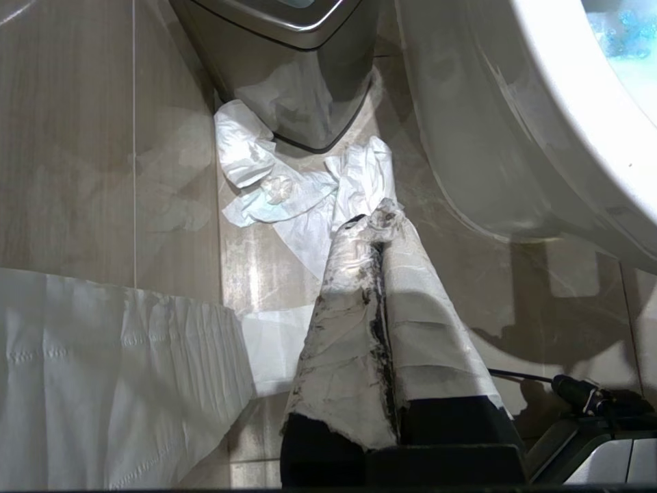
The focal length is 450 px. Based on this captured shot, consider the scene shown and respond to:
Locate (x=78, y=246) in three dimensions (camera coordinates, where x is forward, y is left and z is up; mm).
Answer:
(338, 189, 0)

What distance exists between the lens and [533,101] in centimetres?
27.6

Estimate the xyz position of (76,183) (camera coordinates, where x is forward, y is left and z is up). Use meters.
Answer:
(0.342, 0.192, 0.048)

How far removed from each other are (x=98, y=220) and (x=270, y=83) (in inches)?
11.60

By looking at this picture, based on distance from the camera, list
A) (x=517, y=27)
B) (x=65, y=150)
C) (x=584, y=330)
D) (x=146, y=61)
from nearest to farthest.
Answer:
(x=517, y=27) → (x=65, y=150) → (x=146, y=61) → (x=584, y=330)

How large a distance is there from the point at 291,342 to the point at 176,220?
26.6 cm

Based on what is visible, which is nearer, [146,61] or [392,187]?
[146,61]

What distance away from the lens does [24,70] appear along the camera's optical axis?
29.3cm

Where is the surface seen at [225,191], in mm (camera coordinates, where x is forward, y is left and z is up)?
(723, 165, 89)

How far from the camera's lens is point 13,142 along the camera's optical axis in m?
0.279

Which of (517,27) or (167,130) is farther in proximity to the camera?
(167,130)

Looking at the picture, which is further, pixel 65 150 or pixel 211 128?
pixel 211 128

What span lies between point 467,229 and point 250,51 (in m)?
0.410

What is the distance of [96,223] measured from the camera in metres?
0.365

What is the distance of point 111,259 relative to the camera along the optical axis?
0.385 metres

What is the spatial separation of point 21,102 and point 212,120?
44.4 cm

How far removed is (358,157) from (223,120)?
0.223 meters

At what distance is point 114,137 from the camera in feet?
1.319

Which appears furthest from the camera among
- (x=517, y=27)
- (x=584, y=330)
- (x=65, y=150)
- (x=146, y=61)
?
(x=584, y=330)

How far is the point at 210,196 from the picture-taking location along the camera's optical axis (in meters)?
0.681

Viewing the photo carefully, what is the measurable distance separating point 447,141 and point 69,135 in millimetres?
472

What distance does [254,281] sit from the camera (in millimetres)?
707

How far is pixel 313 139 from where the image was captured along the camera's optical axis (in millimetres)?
690
